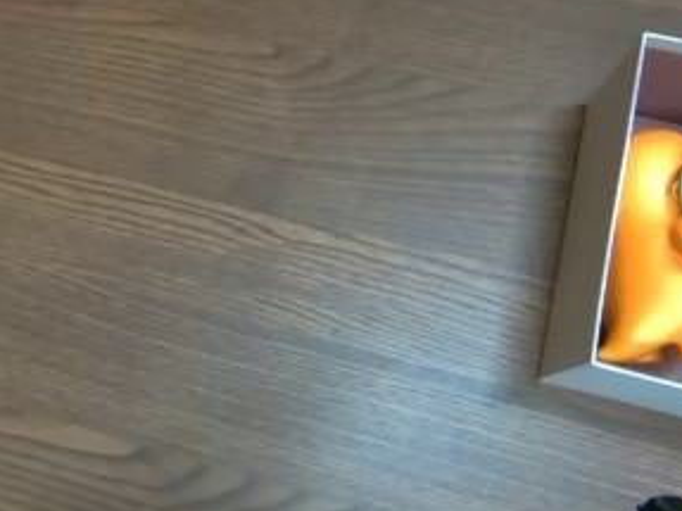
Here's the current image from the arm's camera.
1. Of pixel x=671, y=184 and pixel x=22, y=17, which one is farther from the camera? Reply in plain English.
In this photo, of pixel x=22, y=17 and pixel x=671, y=184, the more distant one is pixel x=22, y=17.
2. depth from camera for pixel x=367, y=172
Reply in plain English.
Seen from the camera, pixel x=367, y=172 lies at a depth of 51 centimetres.
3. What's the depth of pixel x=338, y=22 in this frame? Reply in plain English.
Pixel x=338, y=22 lies at roughly 54 centimetres from the camera.
